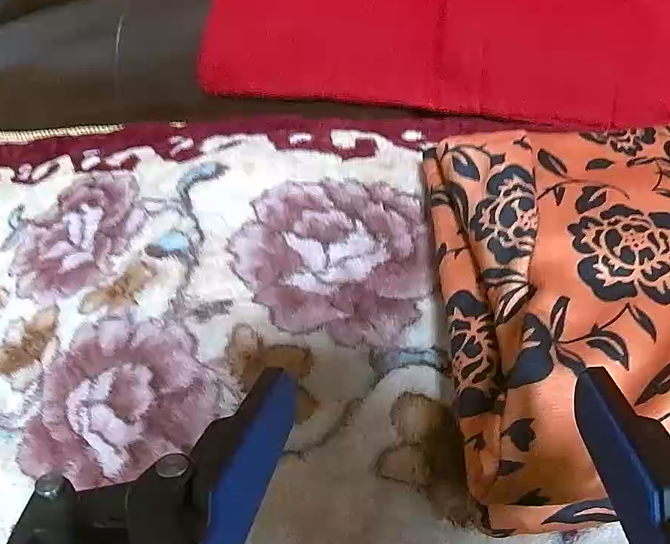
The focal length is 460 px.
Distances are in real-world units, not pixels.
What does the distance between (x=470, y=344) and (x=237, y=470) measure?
15.6 centimetres

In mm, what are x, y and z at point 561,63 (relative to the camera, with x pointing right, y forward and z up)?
(226, 398, 218)

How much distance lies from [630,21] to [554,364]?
0.43 m

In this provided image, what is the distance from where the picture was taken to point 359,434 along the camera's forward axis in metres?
0.22

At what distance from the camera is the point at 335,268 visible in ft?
0.94

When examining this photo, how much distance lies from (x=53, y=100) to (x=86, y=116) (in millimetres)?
62

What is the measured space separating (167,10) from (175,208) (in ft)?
0.82

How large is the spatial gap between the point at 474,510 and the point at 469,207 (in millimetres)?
172

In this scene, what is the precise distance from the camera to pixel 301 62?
42.2cm

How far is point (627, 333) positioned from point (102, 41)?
55.7 centimetres

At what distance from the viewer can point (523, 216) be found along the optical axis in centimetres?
24.3

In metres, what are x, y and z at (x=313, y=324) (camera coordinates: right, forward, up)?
(-0.012, 0.260, -0.029)

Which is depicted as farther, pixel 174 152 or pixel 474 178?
pixel 174 152

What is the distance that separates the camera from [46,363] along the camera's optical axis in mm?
254

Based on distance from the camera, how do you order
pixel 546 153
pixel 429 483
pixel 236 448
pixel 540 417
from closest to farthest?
pixel 236 448, pixel 540 417, pixel 429 483, pixel 546 153

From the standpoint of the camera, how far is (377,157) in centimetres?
35.4

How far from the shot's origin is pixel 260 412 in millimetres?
105

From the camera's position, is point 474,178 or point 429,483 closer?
point 429,483

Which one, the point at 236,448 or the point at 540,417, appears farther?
the point at 540,417

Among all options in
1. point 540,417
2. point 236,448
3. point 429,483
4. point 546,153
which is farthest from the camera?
point 546,153

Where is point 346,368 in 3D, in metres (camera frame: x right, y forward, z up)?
(0.005, 0.245, -0.052)

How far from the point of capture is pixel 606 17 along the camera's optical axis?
373 millimetres

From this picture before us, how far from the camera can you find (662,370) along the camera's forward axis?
0.17 m
